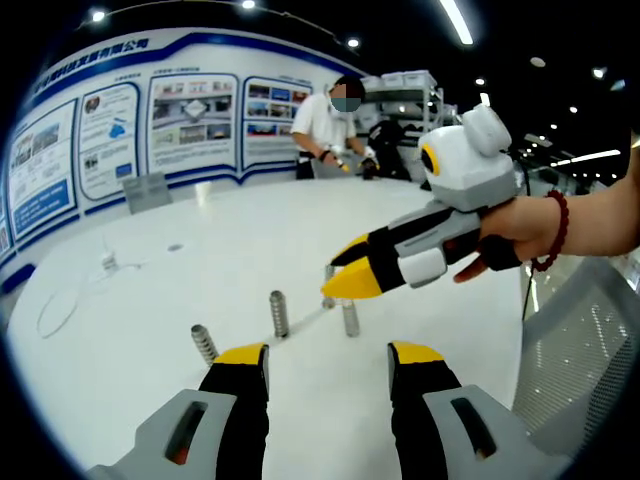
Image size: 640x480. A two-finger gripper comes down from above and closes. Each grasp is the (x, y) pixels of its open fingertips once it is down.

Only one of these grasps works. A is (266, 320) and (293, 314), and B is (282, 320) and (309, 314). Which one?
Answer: A

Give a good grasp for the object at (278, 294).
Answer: [[255, 321], [304, 313]]

